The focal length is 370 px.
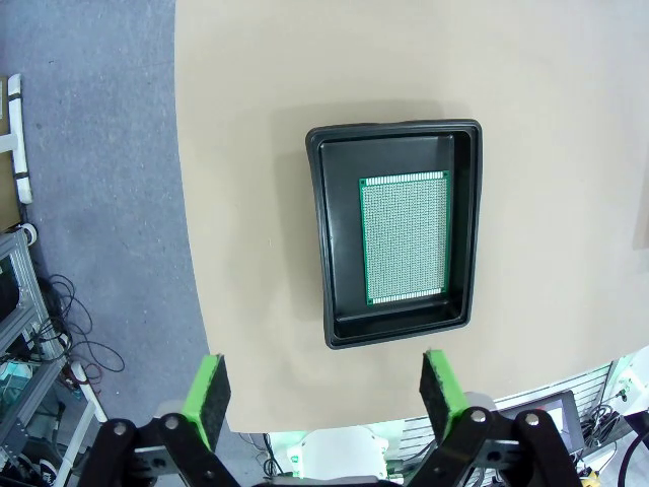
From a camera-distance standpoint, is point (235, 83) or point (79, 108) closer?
point (235, 83)

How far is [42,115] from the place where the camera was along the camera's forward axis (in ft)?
3.09

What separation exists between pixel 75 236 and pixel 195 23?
47.80 inches

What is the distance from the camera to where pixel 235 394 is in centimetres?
36.9

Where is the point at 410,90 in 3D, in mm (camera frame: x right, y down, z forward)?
(70, -128, 272)

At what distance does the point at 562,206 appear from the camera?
0.33 metres

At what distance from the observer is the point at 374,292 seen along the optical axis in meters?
0.34

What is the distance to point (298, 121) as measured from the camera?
10.75 inches

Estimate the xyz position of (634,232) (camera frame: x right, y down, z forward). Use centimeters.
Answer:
(41.0, -2.1, 35.8)

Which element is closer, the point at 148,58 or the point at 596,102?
the point at 596,102

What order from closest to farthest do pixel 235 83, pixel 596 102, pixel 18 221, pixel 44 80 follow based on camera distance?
pixel 235 83 → pixel 596 102 → pixel 44 80 → pixel 18 221

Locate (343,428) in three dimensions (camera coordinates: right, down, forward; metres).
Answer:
(0.033, 0.308, 0.574)

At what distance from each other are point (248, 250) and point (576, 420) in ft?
2.59

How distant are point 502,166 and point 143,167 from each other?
108.4 centimetres

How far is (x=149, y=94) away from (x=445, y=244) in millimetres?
1041

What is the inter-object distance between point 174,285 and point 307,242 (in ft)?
3.52

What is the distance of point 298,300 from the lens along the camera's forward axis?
333 millimetres

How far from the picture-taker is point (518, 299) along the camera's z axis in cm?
36.6

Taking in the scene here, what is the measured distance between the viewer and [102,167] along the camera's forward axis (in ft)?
3.43

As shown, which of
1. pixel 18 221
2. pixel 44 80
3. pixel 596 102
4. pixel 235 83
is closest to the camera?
pixel 235 83

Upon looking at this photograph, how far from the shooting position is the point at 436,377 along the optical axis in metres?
0.12

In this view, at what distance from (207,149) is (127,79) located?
3.189ft

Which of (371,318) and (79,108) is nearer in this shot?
(371,318)
